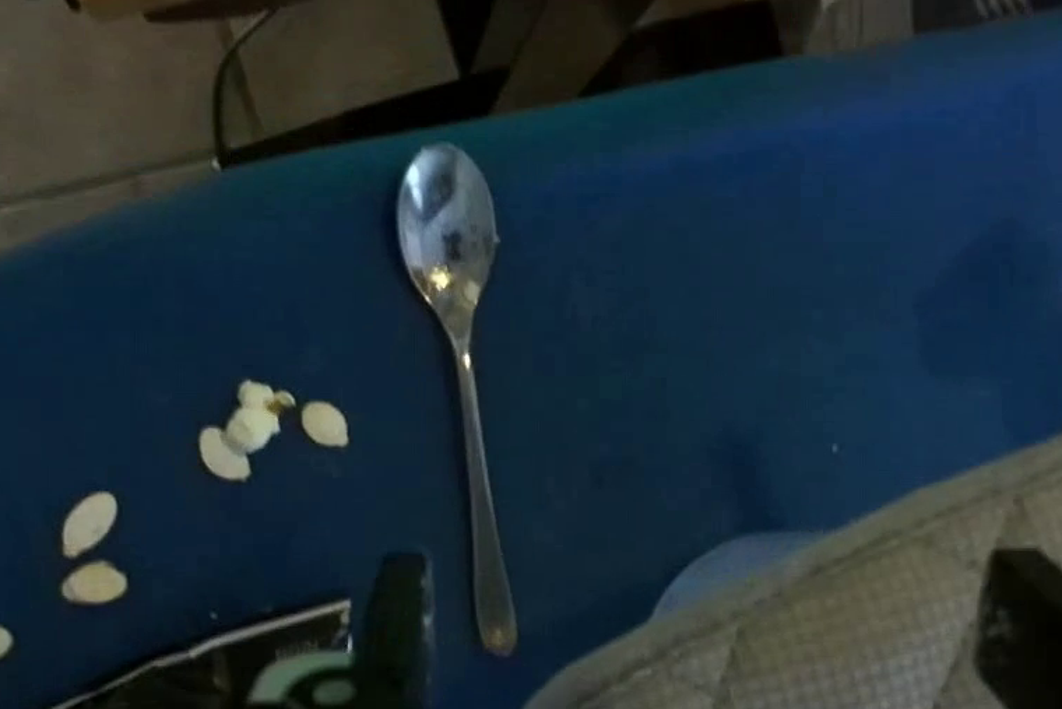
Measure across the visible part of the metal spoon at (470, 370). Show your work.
True span: about 17.5 cm
Edges: (433, 146), (516, 645)
Apparent span = sqrt((516 - 433)^2 + (645 - 146)^2) = 506 px
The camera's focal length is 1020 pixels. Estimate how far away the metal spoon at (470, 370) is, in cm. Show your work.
Distance = focal length * true span / apparent span = 1020 * 17.5 / 506 = 35.3 cm
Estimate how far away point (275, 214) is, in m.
0.342
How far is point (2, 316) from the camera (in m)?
0.332
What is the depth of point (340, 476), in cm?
35.2
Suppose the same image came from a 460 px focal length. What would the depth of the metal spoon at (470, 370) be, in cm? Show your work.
Distance = focal length * true span / apparent span = 460 * 17.5 / 506 = 15.9 cm
